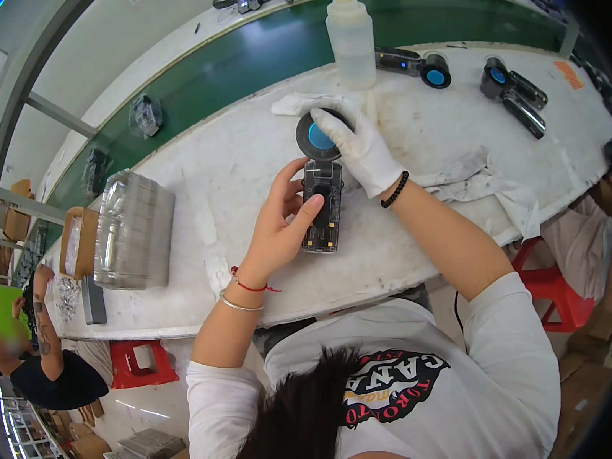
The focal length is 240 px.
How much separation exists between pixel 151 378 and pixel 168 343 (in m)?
0.46

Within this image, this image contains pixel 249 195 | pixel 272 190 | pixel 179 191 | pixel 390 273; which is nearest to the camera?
pixel 272 190

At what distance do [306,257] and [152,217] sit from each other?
0.891 feet

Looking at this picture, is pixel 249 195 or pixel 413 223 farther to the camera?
pixel 249 195

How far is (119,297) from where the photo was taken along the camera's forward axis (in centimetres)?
40.3

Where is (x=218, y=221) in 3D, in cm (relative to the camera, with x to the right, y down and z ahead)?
(-14.3, -1.3, 36.9)

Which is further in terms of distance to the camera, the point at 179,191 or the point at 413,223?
the point at 179,191

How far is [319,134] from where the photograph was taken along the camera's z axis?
23.1cm

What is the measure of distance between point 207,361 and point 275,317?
12.2 cm

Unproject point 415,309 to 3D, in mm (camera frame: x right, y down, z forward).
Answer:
(220, 157, 412)

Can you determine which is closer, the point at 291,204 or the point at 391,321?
the point at 291,204

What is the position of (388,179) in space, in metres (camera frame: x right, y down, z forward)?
(0.087, -0.052, 0.233)

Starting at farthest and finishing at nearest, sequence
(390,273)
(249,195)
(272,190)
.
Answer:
(249,195), (390,273), (272,190)

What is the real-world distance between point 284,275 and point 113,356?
1.21m

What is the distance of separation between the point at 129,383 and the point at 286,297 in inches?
50.23

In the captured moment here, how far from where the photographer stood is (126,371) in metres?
0.81

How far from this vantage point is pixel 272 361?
1.615 ft

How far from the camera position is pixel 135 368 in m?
1.11

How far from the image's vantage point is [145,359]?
50.42 inches

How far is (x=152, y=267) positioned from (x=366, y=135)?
0.38 meters

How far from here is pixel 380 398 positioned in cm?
20.6

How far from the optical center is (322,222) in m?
0.28

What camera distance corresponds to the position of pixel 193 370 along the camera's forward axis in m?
0.28
